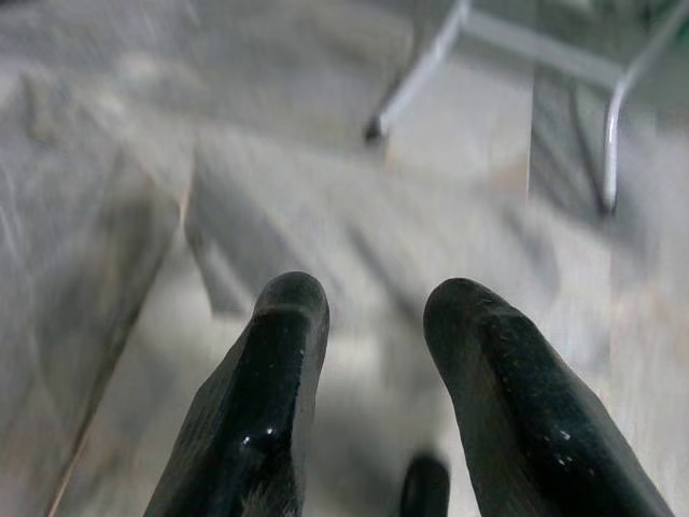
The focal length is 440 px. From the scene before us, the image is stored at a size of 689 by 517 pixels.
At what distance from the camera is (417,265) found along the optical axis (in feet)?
2.458

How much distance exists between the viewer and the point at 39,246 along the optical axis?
62.6cm

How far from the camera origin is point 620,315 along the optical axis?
83.1 centimetres

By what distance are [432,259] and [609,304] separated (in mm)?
366

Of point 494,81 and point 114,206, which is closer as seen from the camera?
point 114,206

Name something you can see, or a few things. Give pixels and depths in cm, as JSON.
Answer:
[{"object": "table legs", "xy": [420, 77], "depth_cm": 77.2}]

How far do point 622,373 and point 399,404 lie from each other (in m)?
0.439

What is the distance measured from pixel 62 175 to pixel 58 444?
0.385 metres

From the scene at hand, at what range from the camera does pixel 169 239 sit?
669 millimetres

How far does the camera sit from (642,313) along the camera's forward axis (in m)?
0.844

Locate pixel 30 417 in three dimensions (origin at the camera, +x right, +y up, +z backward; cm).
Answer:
(-42.6, -21.4, -57.4)

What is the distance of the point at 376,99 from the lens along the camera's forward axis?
0.834 metres

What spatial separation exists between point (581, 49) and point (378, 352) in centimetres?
81.6

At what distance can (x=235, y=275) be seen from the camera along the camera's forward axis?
0.673 metres

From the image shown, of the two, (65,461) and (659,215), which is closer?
(65,461)

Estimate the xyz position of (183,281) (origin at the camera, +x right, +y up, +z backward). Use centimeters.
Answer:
(-25.3, -3.9, -65.5)

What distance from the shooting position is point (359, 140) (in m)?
0.802
